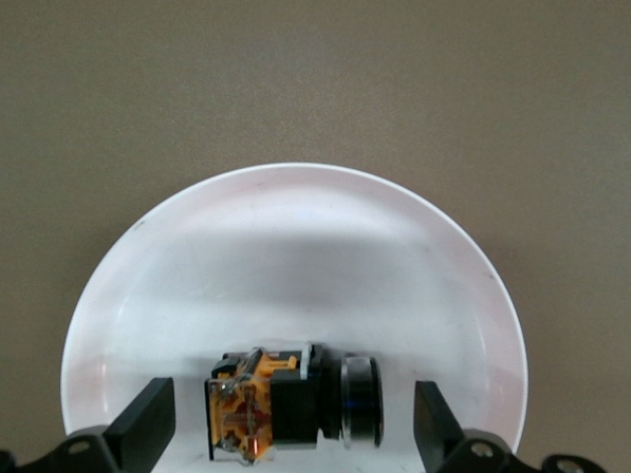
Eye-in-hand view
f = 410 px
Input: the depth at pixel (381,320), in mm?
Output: approximately 177 mm
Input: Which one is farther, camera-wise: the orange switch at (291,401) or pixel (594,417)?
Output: pixel (594,417)
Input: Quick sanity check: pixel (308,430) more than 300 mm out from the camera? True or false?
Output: false
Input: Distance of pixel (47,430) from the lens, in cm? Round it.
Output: approximately 18 cm
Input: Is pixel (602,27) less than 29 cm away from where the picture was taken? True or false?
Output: true
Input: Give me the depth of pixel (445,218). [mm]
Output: approximately 154 mm
